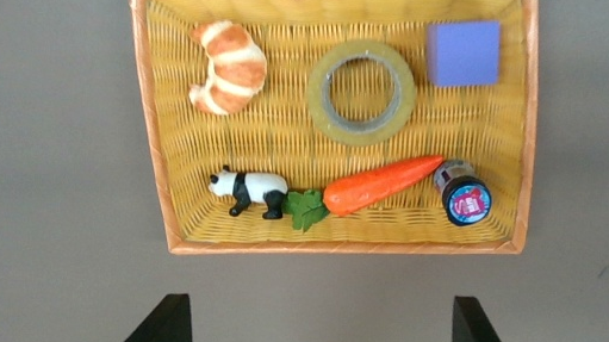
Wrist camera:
Q: Measuring sideways from the basket at (480, 124), which edge of the frame, right or left, could a ruler reach in the shortest distance?
A: Right
Q: Someone mistakenly called the smaller of these two the bigger one. Which did they call bigger, the tape or the basket at (480, 124)?
A: The tape
Q: If the length of the basket at (480, 124) is found by multiplying the length of the tape by some factor, would a factor bigger than 1 be wrong?
A: No
